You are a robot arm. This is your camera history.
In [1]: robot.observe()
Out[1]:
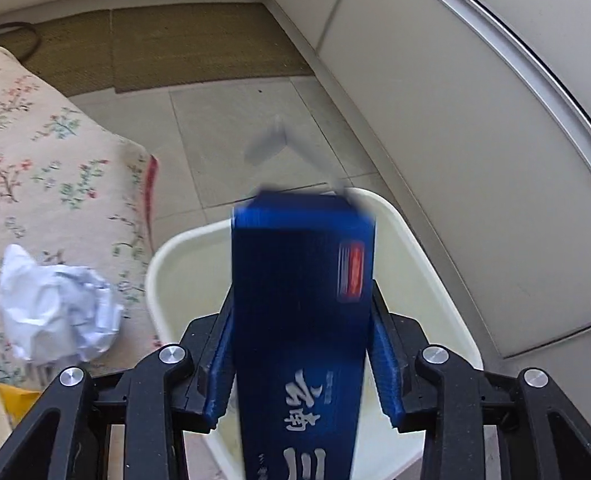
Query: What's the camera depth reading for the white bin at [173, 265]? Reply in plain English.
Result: The white bin at [173, 265] sits about 232 mm away.
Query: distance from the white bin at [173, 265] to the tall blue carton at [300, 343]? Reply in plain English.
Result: That's roughly 168 mm.
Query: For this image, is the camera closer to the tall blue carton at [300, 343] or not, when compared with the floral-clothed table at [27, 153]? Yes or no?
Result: Yes
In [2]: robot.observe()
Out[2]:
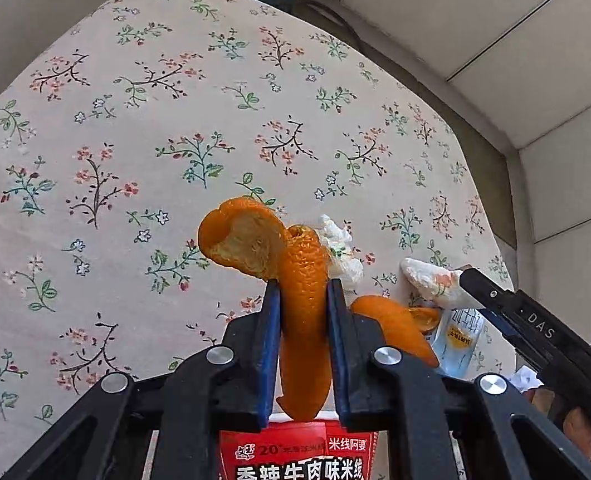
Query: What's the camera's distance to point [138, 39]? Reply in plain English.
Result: 247 mm from the camera.
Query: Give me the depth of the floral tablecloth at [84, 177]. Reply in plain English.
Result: Approximately 199 mm.
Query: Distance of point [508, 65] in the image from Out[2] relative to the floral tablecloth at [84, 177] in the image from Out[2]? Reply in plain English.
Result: Just about 1047 mm.
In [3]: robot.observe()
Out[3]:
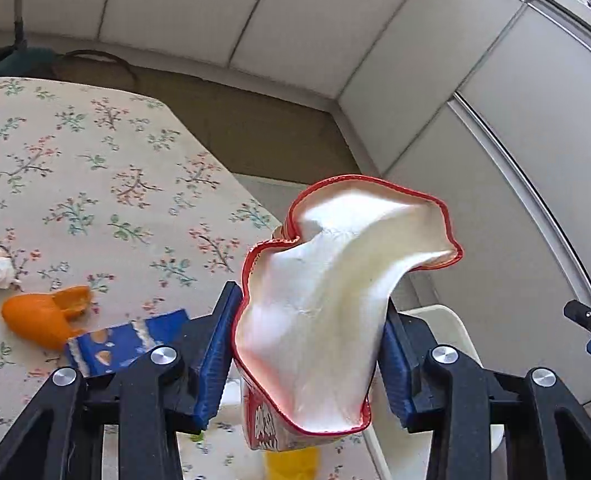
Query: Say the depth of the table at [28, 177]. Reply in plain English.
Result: The camera is 259 mm from the table at [28, 177].
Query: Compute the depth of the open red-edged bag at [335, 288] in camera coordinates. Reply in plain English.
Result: About 103 mm.
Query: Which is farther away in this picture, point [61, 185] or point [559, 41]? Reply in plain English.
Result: It would be point [559, 41].
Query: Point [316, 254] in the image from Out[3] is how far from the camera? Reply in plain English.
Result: The depth is 108 mm.
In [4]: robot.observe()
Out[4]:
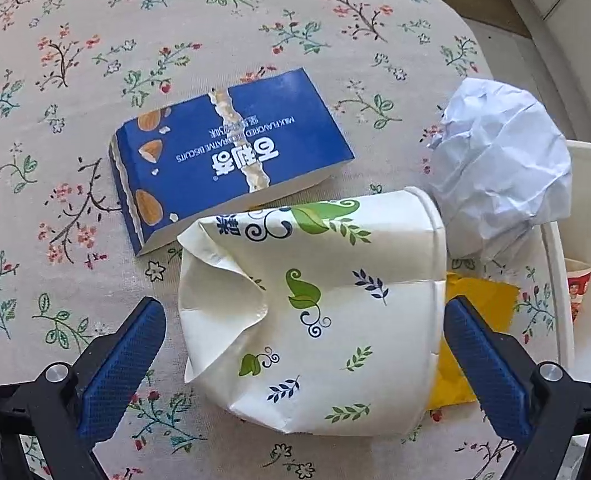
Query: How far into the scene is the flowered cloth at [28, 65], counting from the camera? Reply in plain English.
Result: 155 mm or so.
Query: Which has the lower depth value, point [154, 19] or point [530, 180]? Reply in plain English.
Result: It's point [530, 180].
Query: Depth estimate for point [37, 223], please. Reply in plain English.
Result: About 139 mm from the camera.
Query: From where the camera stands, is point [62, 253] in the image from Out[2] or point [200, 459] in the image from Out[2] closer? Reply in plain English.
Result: Point [200, 459] in the image from Out[2] is in front.
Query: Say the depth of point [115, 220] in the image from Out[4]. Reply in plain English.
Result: The depth is 145 mm.
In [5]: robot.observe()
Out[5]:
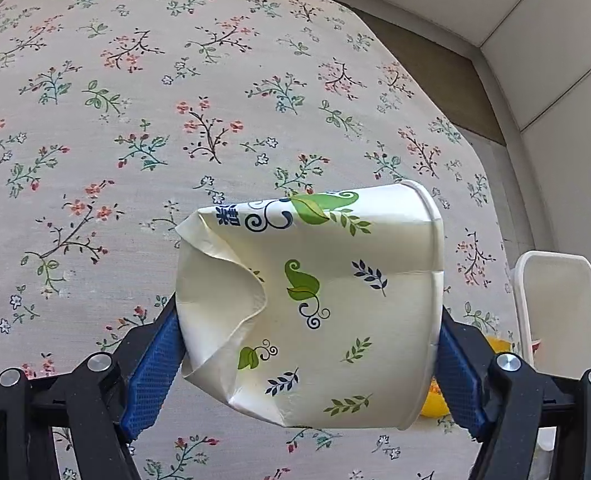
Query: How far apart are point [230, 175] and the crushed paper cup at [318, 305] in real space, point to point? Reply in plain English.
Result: Somewhere around 158 mm.
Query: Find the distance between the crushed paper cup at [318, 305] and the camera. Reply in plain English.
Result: I'd estimate 103 mm.
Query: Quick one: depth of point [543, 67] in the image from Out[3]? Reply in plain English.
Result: Maybe 489 mm.
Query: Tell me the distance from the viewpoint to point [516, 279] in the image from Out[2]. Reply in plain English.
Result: Approximately 896 mm.
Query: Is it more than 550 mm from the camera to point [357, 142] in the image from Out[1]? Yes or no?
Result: Yes
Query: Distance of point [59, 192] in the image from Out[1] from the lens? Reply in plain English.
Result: Estimated at 219 mm.
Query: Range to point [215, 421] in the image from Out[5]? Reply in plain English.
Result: The depth is 176 mm.
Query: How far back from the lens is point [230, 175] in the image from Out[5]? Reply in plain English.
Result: It's roughly 236 mm from the lens.
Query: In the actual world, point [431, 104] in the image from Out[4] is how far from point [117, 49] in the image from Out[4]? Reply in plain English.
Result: Just about 193 mm.
